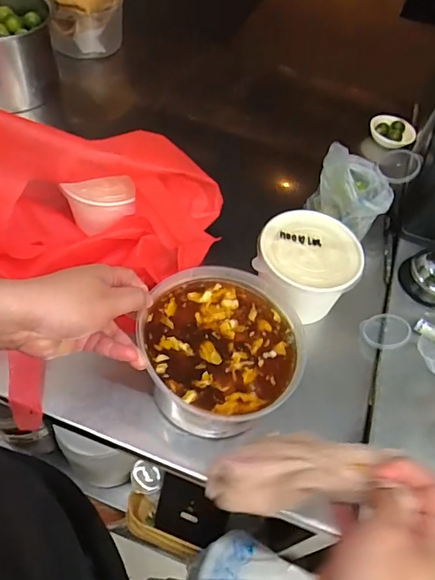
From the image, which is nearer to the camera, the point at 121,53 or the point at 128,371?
the point at 128,371

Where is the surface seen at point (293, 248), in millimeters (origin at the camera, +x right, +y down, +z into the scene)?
(79, -43, 469)

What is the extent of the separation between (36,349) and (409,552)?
10.72 inches

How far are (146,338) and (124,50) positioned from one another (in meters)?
0.649

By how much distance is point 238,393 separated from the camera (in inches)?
14.85

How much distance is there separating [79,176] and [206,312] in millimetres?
192

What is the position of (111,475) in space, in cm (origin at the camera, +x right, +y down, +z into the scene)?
(-15.7, 27.5, 66.7)

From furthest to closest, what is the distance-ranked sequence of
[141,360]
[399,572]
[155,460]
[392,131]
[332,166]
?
1. [392,131]
2. [332,166]
3. [155,460]
4. [141,360]
5. [399,572]

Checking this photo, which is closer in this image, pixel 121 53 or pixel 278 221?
pixel 278 221

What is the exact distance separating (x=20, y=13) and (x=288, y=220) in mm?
559

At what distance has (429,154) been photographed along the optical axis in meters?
0.637

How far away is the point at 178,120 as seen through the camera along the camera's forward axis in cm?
72.6

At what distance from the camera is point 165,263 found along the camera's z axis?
46.5cm

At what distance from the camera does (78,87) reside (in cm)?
74.8

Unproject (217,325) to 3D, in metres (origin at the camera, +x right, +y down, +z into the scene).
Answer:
(0.000, 0.032, 0.412)

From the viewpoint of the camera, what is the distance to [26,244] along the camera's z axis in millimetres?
484

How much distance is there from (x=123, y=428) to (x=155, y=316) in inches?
4.45

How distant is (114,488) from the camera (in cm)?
70.8

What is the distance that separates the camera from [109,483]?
693 mm

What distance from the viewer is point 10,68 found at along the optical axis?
0.651m

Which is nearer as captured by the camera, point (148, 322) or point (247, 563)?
point (148, 322)

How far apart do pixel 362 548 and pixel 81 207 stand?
0.398 m

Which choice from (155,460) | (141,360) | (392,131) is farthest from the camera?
(392,131)
